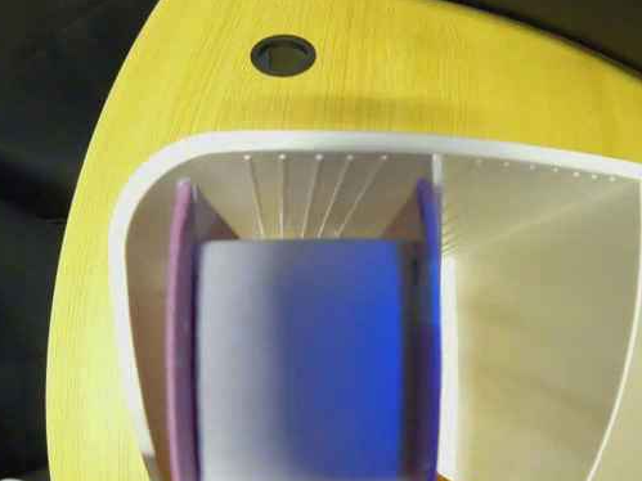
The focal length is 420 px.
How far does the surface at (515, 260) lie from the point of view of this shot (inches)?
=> about 8.4 in
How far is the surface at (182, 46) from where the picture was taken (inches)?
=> about 12.6 in
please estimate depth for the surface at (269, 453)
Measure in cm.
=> about 6.8 cm
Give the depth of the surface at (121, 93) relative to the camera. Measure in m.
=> about 0.299 m
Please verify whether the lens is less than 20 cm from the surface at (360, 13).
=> no
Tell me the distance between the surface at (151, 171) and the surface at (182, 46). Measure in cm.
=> about 29.6 cm
